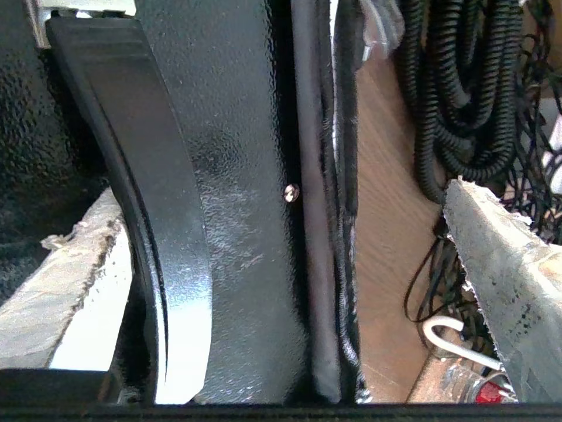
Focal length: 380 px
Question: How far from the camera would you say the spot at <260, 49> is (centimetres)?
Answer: About 27.6 centimetres

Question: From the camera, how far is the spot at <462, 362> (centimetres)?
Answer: About 66.0 centimetres

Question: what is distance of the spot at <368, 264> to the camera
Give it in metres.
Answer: About 0.486 metres

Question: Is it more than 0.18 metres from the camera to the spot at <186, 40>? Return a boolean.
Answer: True

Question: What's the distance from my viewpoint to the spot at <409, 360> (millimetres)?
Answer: About 609 millimetres

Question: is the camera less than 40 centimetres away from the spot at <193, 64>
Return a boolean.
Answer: True

